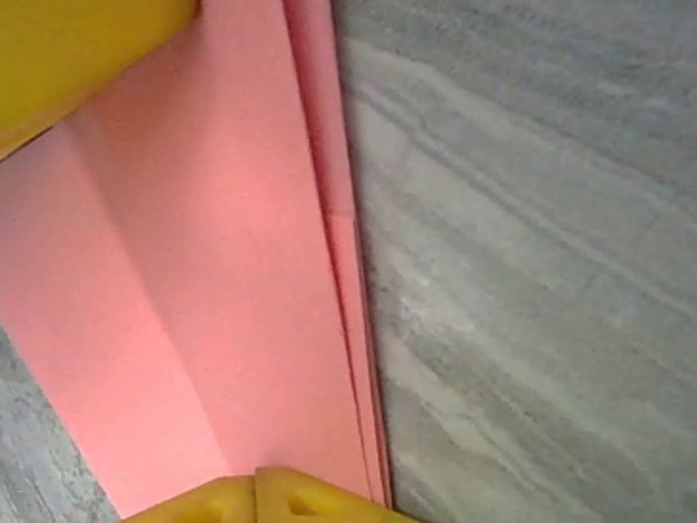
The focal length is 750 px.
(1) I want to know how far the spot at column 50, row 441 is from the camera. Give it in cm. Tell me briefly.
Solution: Maybe 13.3 cm.
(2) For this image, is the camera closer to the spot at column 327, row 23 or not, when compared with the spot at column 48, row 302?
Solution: yes
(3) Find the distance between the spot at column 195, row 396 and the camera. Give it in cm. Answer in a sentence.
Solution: The camera is 10.1 cm from the spot at column 195, row 396.
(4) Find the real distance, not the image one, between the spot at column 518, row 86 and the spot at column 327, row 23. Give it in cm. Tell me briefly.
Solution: Just about 2.1 cm.
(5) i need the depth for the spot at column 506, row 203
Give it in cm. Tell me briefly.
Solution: Depth: 6.8 cm.
